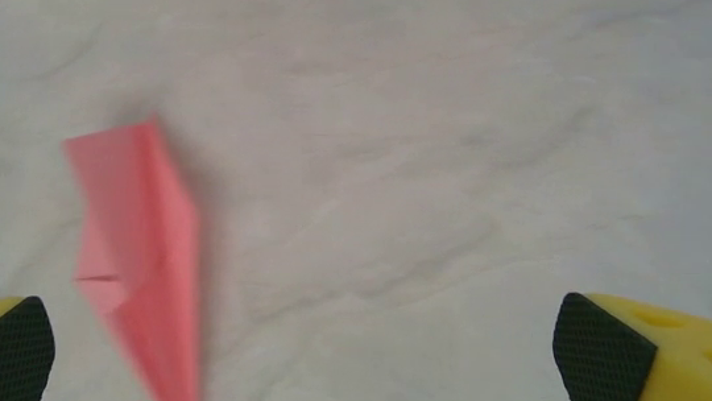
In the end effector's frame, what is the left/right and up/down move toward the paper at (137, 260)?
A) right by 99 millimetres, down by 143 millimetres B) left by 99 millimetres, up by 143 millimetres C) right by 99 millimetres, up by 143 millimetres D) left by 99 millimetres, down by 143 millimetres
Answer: D
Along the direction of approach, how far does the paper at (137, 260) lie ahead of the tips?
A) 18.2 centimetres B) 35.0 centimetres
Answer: A
